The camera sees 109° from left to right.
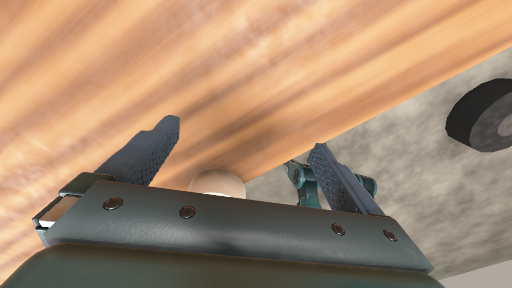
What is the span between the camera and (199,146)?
29.0cm

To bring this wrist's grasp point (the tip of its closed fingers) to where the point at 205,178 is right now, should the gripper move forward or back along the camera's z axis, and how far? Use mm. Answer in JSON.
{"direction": "forward", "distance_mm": 137}

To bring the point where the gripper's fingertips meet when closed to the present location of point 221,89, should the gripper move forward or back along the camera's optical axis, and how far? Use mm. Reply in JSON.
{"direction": "forward", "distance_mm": 95}

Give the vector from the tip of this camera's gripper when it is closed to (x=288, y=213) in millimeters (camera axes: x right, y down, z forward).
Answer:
(17, 27, -88)

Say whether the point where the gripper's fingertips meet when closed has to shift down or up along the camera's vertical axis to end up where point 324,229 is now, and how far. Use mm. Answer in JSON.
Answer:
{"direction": "down", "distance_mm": 32}

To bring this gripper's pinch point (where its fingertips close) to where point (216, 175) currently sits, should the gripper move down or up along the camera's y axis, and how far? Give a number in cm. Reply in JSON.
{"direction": "down", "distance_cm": 5.3}

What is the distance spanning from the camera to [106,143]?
28.0 cm

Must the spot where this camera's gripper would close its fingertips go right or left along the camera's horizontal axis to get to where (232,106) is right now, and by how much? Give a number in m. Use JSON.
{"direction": "left", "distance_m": 0.028}

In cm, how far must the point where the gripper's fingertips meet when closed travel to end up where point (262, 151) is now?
14.9

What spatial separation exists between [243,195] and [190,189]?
0.275 feet

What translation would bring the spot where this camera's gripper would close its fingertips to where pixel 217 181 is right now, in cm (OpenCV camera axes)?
(-5.3, 6.0, 13.0)

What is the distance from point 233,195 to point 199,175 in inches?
2.80

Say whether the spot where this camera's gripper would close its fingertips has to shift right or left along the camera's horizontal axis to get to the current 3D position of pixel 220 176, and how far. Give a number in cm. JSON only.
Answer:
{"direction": "left", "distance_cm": 5.1}

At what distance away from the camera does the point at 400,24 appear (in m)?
0.219

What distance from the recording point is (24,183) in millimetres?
311

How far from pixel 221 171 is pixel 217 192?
48mm

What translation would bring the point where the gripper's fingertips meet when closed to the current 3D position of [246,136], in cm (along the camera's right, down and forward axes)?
(-0.9, -0.9, 13.2)

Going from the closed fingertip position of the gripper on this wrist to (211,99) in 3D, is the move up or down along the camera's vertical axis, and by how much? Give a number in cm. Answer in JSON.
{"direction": "up", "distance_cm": 5.8}

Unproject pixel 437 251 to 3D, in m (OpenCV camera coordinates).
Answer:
(2.054, 1.217, 2.089)

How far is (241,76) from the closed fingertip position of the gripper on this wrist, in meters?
0.123
